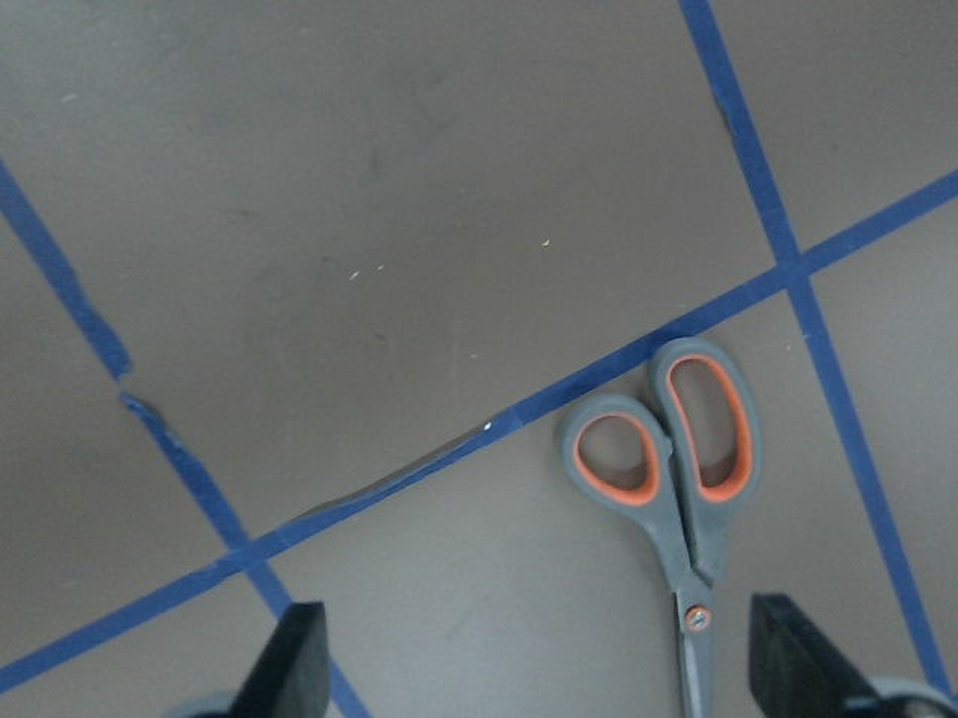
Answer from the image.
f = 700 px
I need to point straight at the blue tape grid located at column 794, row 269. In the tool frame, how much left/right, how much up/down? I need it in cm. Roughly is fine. Right by 11 cm and up by 8 cm.
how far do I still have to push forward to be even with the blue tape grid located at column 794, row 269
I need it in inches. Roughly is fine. About 5 in.
